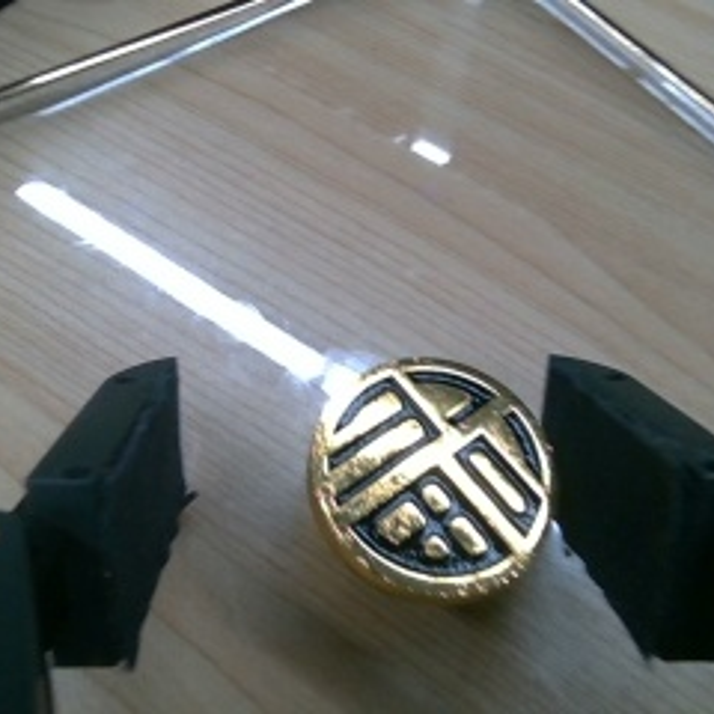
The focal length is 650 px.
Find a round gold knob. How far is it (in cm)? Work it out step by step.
Pixel: (432, 480)
Edge pixels: (431, 361), (431, 596)
Size in pixels = 596 - 361 = 235 px
Actual size ≈ 3.2 cm
Depth = focal length × actual size / size in pixels = 650 × 3.2 / 235 = 8.9 cm
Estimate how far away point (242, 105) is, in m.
0.156
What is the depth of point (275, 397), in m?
0.120
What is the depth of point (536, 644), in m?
0.103
